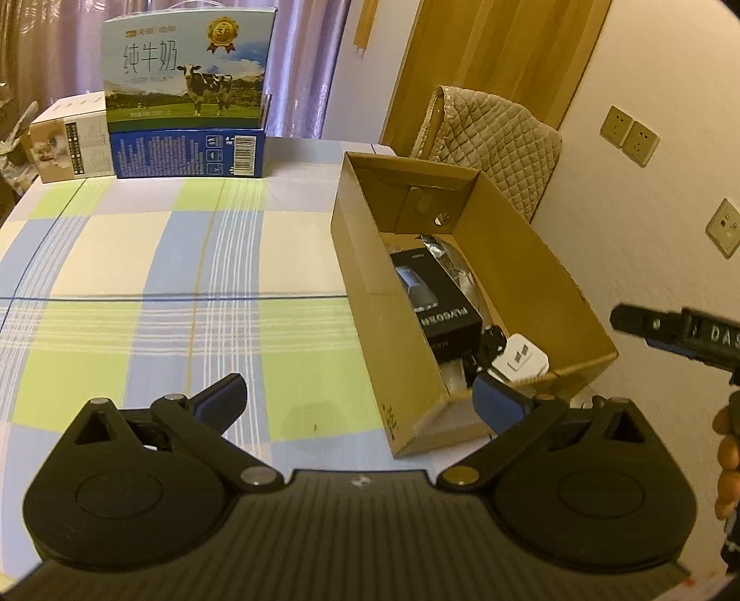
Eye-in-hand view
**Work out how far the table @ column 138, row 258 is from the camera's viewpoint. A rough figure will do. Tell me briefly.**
39 centimeters or so.

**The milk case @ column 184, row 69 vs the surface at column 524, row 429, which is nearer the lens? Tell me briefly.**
The surface at column 524, row 429, I think.

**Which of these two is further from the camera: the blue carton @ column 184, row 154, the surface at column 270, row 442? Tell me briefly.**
The blue carton @ column 184, row 154 is further away.

